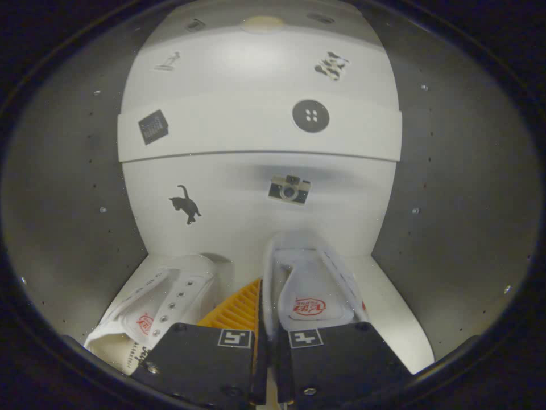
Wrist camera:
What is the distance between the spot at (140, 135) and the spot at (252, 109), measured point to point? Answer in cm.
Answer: ~13.5cm
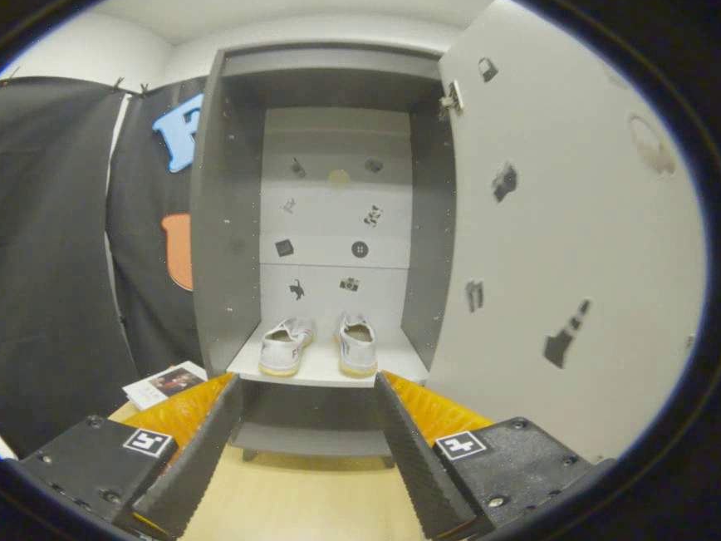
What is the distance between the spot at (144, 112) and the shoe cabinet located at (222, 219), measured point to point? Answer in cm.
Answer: ~99.6cm
